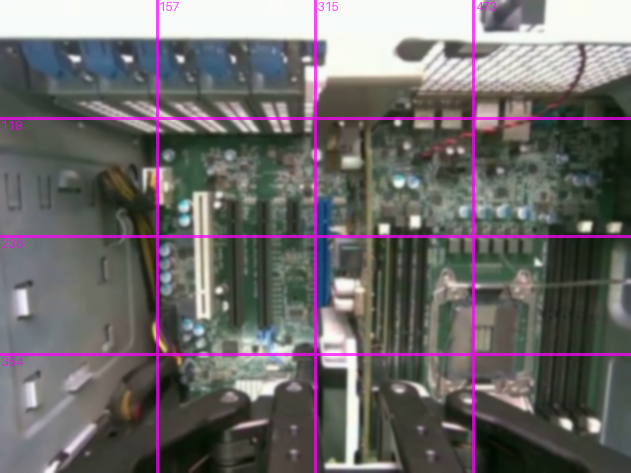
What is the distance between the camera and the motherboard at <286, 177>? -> about 27 centimetres
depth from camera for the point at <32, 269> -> about 16 centimetres
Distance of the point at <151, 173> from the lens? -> about 24 centimetres
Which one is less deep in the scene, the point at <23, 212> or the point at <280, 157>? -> the point at <23, 212>
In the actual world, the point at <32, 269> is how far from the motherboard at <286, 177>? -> about 16 centimetres
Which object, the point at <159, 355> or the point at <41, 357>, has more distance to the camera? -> the point at <159, 355>
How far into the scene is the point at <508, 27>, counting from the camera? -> about 11 centimetres
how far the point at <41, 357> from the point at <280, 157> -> about 17 centimetres
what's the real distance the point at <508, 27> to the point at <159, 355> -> about 24 centimetres
